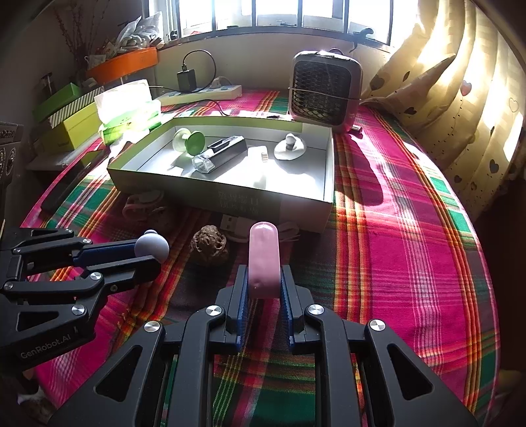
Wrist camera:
Input: Would the pink clip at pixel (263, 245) need a longer hook than the white power strip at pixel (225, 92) to pull it in to the camera?
Output: no
Input: For the pink clip and the white power strip to be equally far from the camera by moving only the pink clip, should the pink clip go away from the camera or toward the camera?
Output: away from the camera
